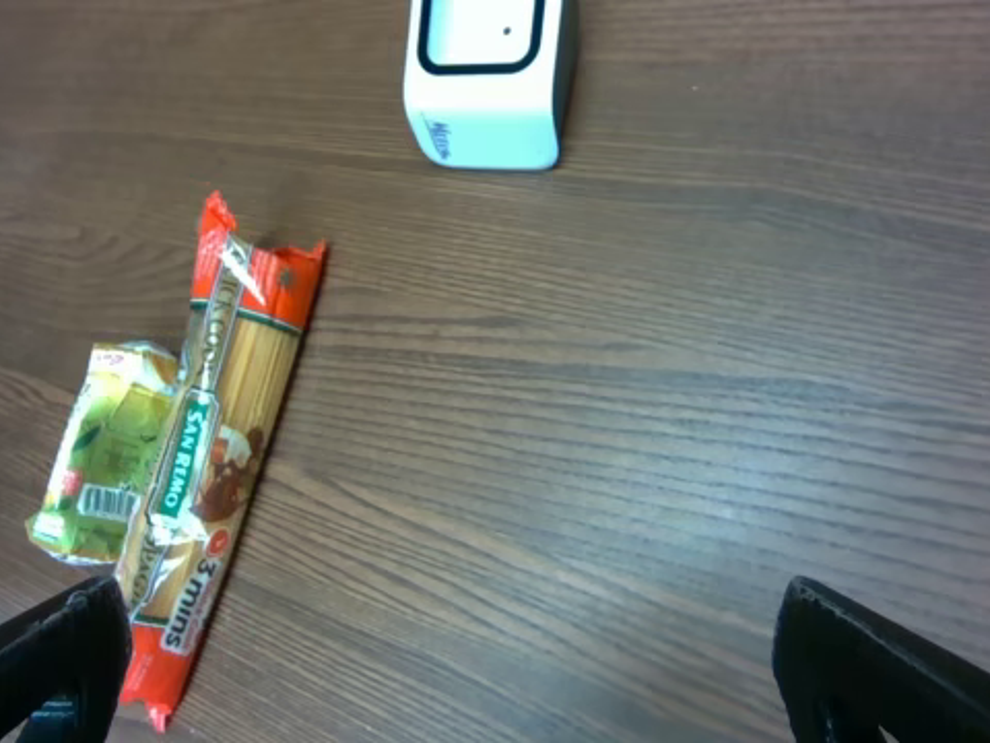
The gripper needs to line up with the barcode label; what side-to-side move does that take? Use cm. Positive means right. -20.7
How far must you still advance to be level with the packet near 126,395? Use cm. 29.3
Along the gripper's pointing direction, how far is the fingertip plane from the barcode label? Use cm. 25.5
Which way should the end effector shift to line up with the packet near 126,395, left or right? left
